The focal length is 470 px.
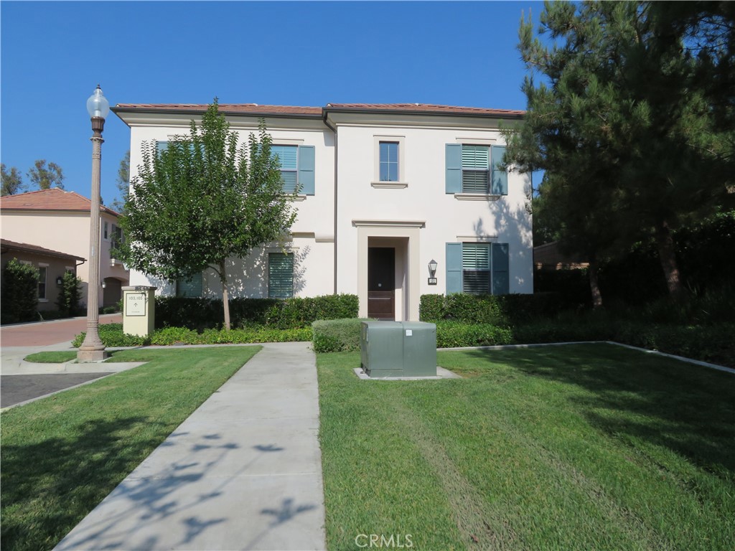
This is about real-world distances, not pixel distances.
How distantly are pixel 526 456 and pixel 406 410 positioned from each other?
1.77 metres

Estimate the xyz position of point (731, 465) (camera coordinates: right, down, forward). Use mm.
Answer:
(2711, 1418, 3479)

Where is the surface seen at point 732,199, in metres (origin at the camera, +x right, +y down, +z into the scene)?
(4.78, -1.00, 6.12)

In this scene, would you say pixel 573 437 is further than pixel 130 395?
No

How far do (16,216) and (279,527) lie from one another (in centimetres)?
3250

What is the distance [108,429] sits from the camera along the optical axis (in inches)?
189

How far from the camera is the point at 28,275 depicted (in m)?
21.4

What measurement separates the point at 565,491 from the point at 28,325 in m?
22.7

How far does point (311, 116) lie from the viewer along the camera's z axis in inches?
572

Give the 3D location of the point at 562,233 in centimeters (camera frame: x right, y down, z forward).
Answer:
(527, -113, 1263)

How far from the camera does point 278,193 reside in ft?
42.7

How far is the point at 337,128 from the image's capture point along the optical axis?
47.1 feet

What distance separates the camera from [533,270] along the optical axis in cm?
1603

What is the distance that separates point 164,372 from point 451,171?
1031cm

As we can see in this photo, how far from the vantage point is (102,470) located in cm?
375

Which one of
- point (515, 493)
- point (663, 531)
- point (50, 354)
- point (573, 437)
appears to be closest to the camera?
point (663, 531)

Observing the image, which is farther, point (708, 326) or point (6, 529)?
point (708, 326)

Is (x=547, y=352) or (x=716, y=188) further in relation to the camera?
(x=547, y=352)

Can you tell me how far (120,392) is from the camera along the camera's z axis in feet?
21.3

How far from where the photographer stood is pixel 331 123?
14422 mm

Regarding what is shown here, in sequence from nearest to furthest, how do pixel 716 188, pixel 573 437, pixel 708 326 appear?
pixel 573 437 → pixel 716 188 → pixel 708 326

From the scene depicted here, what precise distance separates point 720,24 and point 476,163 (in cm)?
937

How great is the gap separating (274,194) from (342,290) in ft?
11.5
